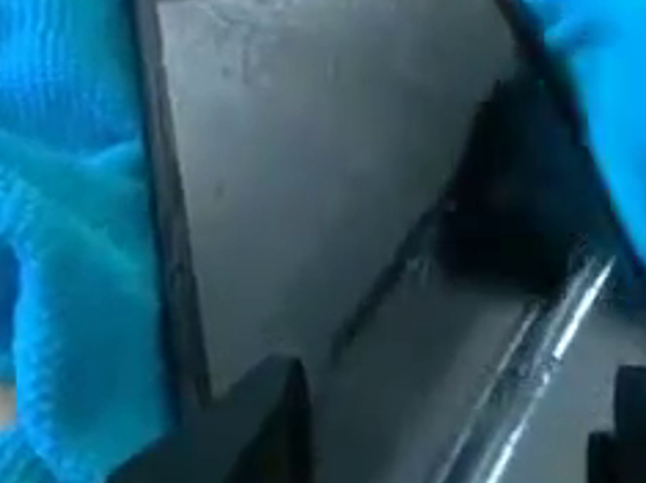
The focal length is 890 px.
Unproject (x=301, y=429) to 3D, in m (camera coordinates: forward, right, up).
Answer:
(0.104, -0.002, -0.022)

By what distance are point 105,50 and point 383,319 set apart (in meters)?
0.069

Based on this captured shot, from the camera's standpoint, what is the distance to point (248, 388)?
98mm

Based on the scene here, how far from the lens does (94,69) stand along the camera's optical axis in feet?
0.487

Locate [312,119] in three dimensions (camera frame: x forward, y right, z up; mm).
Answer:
(140, -1, 19)

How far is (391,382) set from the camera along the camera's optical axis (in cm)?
11.4

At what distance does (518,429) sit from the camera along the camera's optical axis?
110mm

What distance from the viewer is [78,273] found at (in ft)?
0.386

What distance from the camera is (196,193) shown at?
13.2cm

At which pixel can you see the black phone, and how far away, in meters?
(312, 163), 0.135 meters

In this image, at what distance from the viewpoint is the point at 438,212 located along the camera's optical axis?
0.427 feet

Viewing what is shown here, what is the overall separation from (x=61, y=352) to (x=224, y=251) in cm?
2.7

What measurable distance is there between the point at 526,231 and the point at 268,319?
0.040m

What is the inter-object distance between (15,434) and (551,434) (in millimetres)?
66

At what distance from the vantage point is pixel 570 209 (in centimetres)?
13.0
